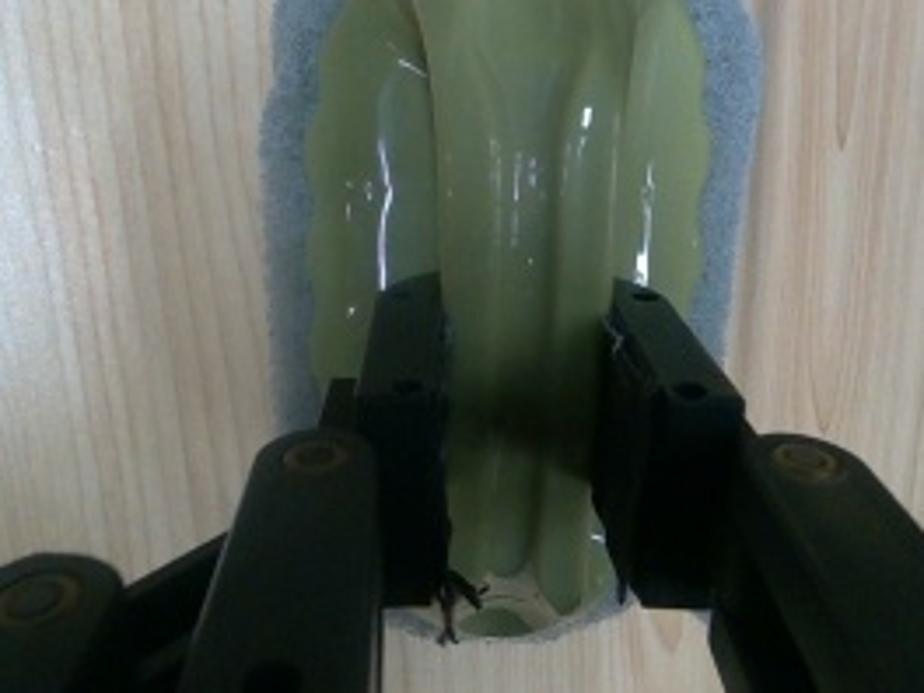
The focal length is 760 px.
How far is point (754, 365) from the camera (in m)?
0.247
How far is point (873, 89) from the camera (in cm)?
24.2
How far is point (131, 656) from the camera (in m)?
0.060
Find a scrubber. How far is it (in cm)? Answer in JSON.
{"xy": [516, 103], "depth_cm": 8.2}
